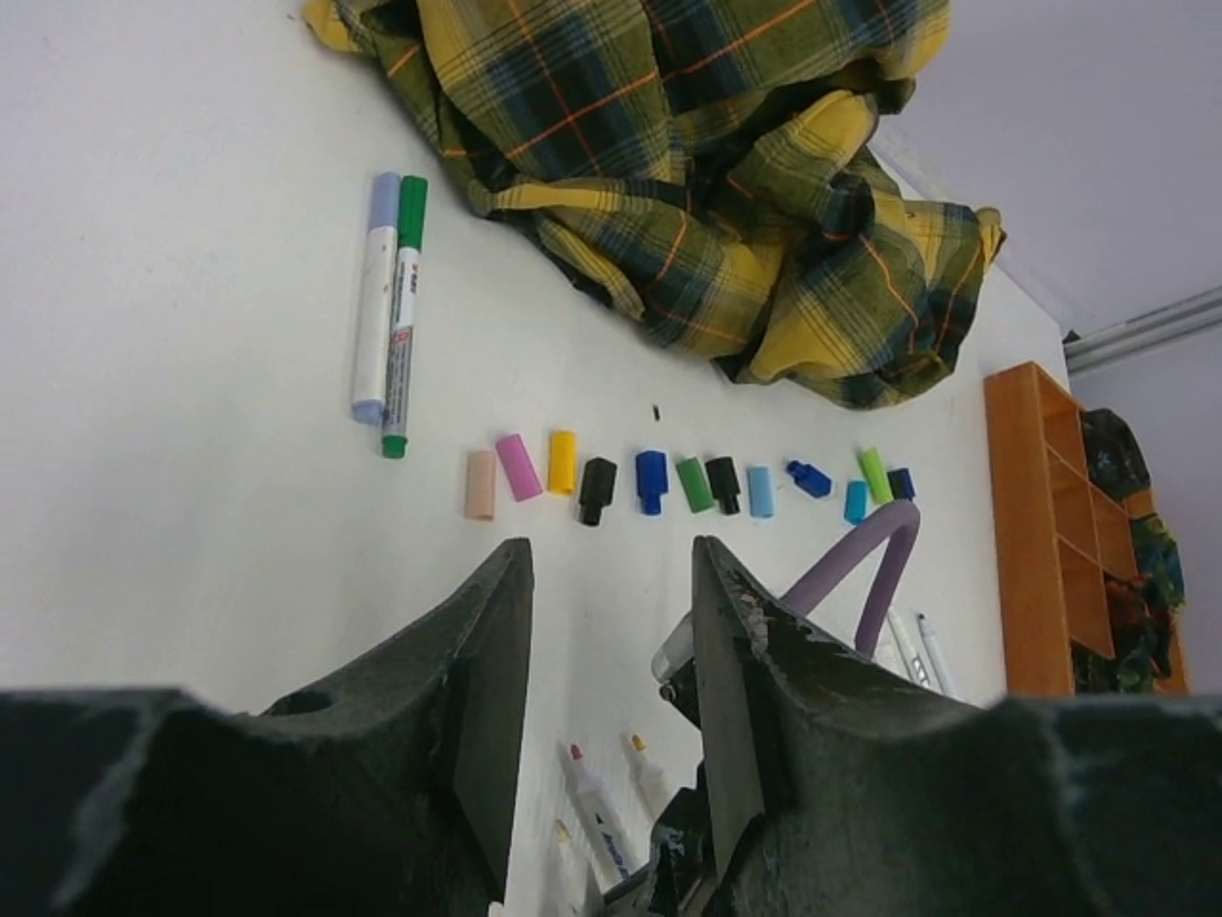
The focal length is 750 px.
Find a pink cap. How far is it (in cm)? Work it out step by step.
Pixel: (524, 482)
Endpoints: (506, 436), (530, 498)
Size in the image = √((530 - 506)² + (498 - 436)²) = 66 px
Real size ≈ 3.1 cm
Distance = focal length · real size / size in the image = 750 · 3.1 / 66 = 35.2 cm
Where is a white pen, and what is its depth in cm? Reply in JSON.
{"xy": [923, 621], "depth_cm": 52.9}
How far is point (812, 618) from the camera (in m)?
0.457
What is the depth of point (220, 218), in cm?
29.8
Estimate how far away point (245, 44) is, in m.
0.326
